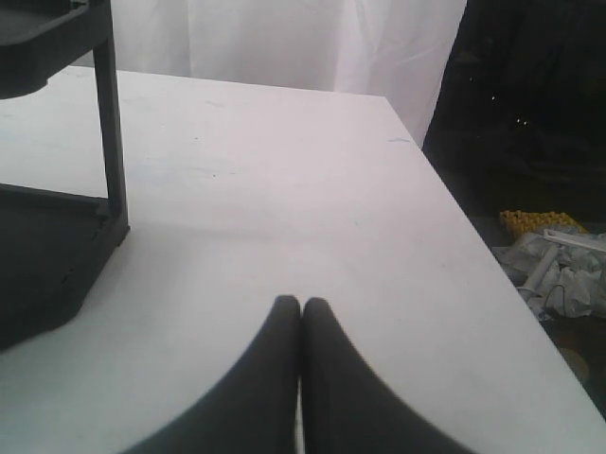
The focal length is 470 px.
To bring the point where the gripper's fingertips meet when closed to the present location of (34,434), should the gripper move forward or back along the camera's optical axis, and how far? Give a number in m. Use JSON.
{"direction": "forward", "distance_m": 0.088}

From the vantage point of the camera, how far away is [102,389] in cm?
23.1

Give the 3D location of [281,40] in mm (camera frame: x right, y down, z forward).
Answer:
(-31, -260, 719)

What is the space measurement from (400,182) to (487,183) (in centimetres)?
143.7

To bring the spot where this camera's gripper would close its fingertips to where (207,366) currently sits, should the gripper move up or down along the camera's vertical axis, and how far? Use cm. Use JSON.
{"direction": "down", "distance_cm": 5.1}

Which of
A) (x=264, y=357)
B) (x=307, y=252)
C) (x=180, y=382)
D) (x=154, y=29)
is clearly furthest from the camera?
(x=154, y=29)

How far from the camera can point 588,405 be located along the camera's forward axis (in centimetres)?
25.6

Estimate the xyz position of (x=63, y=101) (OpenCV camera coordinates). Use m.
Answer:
(-0.266, -0.121, 0.526)

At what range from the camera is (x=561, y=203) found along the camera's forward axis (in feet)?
5.658

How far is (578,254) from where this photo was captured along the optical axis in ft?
3.598

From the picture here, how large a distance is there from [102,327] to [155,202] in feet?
0.433

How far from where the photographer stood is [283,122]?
543 mm

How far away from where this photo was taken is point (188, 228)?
1.148ft

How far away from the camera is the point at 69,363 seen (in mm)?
241

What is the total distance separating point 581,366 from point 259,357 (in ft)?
2.814

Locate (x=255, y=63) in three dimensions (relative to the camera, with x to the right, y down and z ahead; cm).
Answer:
(-7.4, -22.9, 73.6)

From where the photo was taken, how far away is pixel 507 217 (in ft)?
5.035

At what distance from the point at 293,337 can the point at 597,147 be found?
217.9 cm

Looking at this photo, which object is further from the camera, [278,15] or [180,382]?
[278,15]

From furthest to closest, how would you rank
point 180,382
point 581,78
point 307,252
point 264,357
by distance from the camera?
point 581,78 > point 307,252 > point 180,382 > point 264,357

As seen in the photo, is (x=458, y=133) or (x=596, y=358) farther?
(x=458, y=133)

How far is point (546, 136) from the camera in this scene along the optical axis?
79.11 inches

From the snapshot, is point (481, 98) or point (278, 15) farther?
point (481, 98)

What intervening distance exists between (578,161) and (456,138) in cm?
49.3

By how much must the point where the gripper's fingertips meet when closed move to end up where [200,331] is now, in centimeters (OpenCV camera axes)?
(-5.8, 3.8, 14.8)

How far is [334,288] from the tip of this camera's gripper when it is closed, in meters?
0.193

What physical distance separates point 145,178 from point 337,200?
16.7cm
